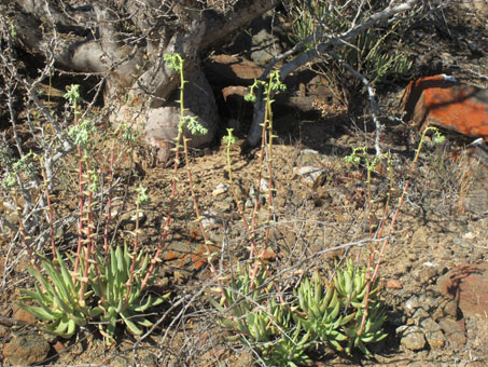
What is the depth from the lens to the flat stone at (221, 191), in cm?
469.5
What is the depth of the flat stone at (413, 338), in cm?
344.3
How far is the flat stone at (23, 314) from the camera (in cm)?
337.9
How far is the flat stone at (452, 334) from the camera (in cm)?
351.0
